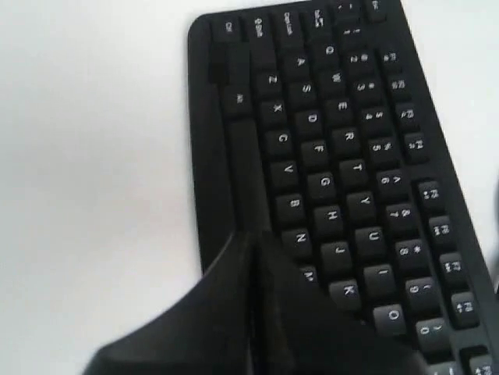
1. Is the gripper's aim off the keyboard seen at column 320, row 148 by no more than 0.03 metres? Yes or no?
No.
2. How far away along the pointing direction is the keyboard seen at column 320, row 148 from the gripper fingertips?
10.5 centimetres.
